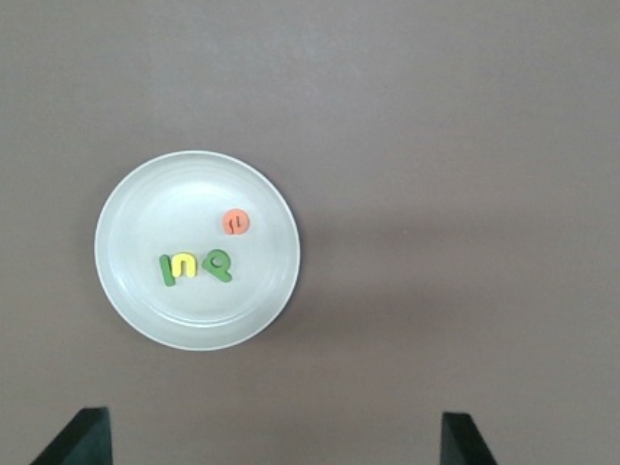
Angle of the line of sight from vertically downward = 10°
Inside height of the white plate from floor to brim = 2 centimetres
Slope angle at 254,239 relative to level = 3°
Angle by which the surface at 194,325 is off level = 31°
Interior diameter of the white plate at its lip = 19 centimetres
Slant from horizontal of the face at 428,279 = 0°
